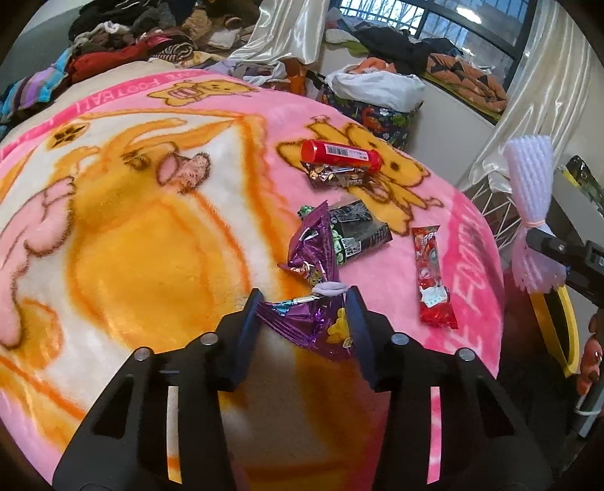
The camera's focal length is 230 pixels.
line length the surface at (375, 384) to the surface at (426, 135) = 61.2 in.
line length the surface at (429, 331) to the surface at (230, 388) = 5.5 in.
line length the surface at (321, 48) to the surface at (188, 98) = 59.3 in.
the surface at (248, 105) camera depth = 12.6 in.
the surface at (321, 48) distance from lens = 49.7 in.
camera range to the surface at (375, 384) = 2.5 in.
sensor-to-surface at (429, 331) distance = 5.5 in.
